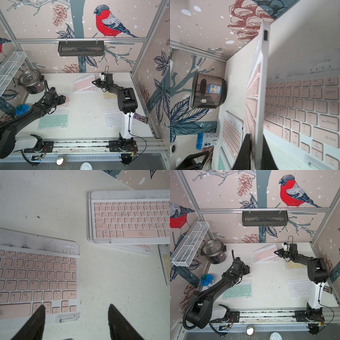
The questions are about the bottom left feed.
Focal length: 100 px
Prompt: Give me the fingertip distance to the lone pink keypad @ (6, 277). Use centimetres. Round it. Leave out the unit.
Response: 13

